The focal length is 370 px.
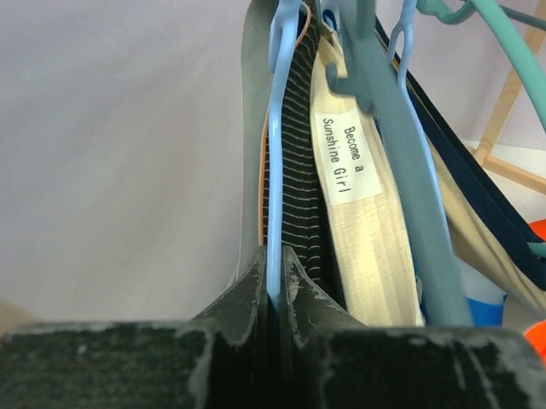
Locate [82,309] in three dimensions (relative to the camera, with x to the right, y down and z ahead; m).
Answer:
(-0.193, 0.107, 0.375)

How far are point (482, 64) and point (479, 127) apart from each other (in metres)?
0.137

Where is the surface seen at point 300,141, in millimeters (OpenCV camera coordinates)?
(12, -27, 157)

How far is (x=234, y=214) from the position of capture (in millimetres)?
662

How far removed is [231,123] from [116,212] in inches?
10.33

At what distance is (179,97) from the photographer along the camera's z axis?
46.1 centimetres

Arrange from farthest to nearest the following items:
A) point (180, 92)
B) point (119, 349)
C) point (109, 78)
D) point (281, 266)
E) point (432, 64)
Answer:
point (432, 64) → point (180, 92) → point (109, 78) → point (281, 266) → point (119, 349)

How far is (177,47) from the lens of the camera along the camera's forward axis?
436mm

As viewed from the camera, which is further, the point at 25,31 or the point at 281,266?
the point at 25,31

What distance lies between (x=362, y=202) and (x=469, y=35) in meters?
0.570

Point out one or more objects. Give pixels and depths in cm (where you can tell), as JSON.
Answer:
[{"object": "underwear", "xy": [357, 247], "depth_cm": 14.5}, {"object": "light-blue hanger", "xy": [280, 170]}]

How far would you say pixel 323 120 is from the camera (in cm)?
16.1

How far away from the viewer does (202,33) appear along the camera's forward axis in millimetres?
474

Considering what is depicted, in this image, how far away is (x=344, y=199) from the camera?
15.0 centimetres

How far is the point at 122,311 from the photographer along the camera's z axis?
43.4 cm

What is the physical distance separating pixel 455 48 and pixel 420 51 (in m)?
0.054

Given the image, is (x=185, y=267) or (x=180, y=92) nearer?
(x=180, y=92)

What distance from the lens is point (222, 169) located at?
0.596m
